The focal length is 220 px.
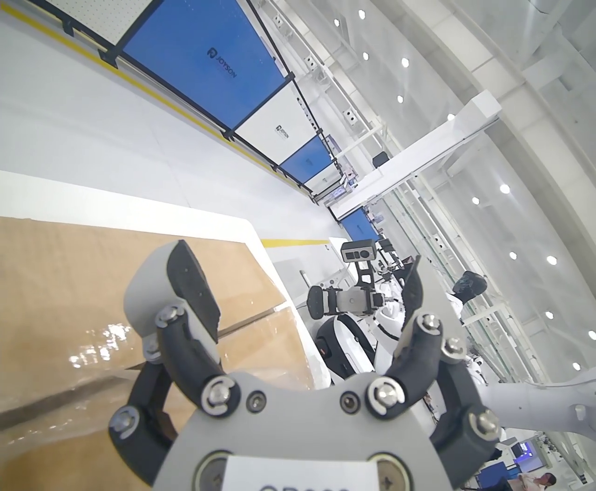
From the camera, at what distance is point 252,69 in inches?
90.16

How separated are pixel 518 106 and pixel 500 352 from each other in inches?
284.31

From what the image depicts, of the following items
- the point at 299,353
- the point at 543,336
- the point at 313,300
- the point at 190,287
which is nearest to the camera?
the point at 190,287

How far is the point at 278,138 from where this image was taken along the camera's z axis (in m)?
3.486

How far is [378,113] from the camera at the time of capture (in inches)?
299.48

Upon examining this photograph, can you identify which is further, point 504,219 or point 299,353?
point 504,219

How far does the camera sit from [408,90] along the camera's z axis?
722.8 cm

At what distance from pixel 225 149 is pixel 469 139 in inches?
281.85

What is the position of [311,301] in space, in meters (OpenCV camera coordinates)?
(0.013, 0.097, 0.385)

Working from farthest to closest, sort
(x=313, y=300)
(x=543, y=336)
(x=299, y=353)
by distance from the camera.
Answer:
1. (x=543, y=336)
2. (x=313, y=300)
3. (x=299, y=353)

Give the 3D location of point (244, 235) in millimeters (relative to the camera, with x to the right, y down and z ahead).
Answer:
(-192, -32, 722)

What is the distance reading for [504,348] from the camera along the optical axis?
6523 millimetres

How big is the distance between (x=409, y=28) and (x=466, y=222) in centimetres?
657.1

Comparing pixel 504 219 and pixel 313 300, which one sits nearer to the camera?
pixel 313 300

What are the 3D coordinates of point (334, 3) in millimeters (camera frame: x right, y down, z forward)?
(968, -7994, 6804)

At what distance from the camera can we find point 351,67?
757.6 cm

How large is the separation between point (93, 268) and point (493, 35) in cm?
1010.7

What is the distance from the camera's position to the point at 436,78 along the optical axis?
689.2cm

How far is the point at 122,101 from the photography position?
1.487 metres

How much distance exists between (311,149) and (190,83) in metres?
2.504

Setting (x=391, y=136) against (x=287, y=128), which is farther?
(x=391, y=136)

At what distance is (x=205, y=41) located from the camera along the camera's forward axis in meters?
1.840

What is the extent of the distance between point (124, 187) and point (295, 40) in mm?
8447
